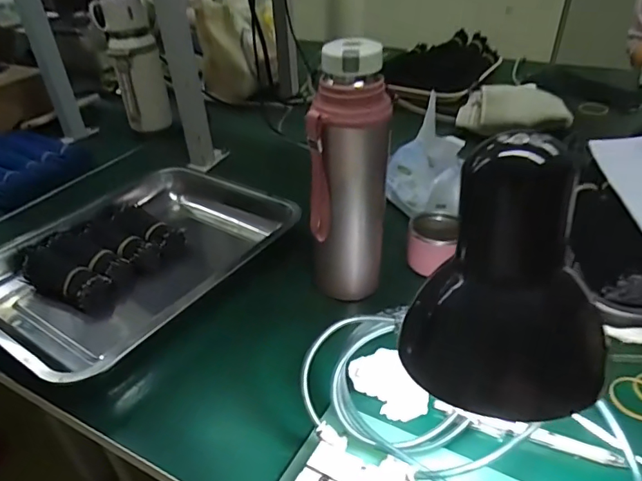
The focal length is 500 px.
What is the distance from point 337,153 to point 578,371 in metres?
0.282

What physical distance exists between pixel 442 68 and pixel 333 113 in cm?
87.9

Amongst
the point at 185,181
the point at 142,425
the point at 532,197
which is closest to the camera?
the point at 532,197

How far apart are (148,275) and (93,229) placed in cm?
10.0

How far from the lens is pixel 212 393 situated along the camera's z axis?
1.717 ft

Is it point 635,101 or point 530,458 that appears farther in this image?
point 635,101

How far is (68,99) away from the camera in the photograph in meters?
0.955

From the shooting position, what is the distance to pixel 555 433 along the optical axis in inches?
15.60

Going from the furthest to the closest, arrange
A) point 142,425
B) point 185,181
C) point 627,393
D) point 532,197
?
point 185,181, point 142,425, point 627,393, point 532,197

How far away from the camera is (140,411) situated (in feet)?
1.579

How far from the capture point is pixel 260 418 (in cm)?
54.2

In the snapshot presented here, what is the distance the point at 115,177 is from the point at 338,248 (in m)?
0.551

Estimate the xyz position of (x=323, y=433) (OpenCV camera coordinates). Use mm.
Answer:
(2, 150, 376)

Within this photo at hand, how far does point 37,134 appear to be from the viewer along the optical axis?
981mm

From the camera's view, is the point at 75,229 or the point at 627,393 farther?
the point at 75,229

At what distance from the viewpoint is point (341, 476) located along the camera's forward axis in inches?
13.81

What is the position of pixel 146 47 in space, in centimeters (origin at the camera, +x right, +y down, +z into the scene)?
(-31.4, -34.5, 90.7)

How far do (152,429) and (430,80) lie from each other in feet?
3.452

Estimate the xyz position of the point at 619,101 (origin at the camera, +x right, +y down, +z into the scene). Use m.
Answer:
(0.577, -0.267, 0.994)

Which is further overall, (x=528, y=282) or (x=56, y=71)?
(x=56, y=71)

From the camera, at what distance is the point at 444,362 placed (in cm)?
26.6

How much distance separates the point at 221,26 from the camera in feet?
3.268

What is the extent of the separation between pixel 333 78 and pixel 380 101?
4.7 cm
